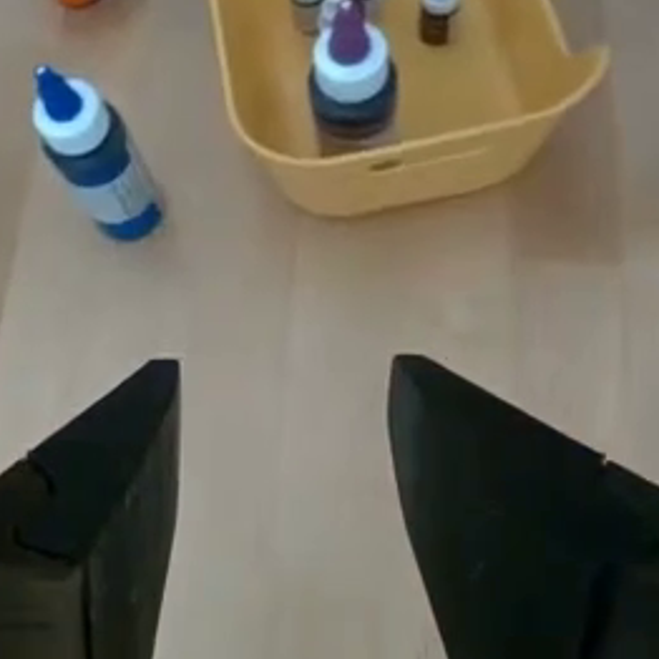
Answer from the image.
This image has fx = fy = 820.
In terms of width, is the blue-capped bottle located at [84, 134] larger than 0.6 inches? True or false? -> True
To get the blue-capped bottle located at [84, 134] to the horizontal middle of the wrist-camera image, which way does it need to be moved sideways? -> Right
